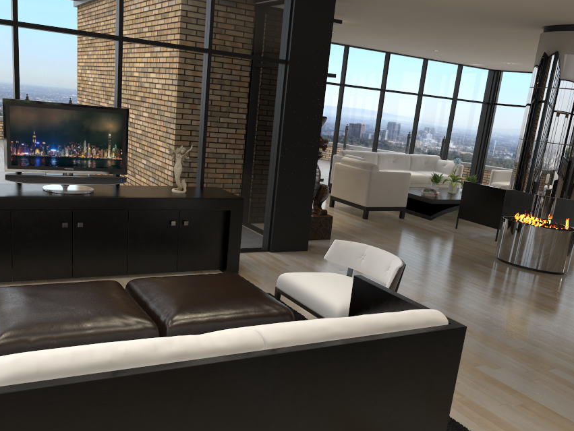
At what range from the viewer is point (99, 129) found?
16.7 ft

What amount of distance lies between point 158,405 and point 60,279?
3418mm

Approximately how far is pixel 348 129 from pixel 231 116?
5916 millimetres

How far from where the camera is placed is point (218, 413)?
210cm

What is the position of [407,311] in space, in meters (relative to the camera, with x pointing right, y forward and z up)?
(0.54, 2.63, -0.43)

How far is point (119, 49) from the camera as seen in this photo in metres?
5.47

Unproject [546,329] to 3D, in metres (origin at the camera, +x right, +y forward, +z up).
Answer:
(2.22, 5.02, -0.97)

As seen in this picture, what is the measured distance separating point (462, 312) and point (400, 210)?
449 cm

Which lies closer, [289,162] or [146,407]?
[146,407]

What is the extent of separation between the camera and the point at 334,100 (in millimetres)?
11518

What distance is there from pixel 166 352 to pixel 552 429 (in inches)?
96.6

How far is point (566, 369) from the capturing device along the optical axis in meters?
4.19

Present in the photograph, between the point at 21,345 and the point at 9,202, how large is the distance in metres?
2.09

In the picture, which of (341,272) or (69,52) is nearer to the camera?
(69,52)

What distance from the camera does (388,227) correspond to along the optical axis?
8.84 meters

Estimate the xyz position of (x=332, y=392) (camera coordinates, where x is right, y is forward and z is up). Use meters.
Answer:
(0.19, 2.35, -0.71)

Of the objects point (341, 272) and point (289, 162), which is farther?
point (289, 162)

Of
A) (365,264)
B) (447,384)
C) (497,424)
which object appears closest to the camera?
(447,384)

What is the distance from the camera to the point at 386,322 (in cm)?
251

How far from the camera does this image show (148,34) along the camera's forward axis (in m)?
5.63

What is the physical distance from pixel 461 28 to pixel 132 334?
6.35 m

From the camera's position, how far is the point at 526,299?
5.87 m

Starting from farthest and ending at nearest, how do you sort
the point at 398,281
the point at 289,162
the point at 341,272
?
1. the point at 289,162
2. the point at 341,272
3. the point at 398,281
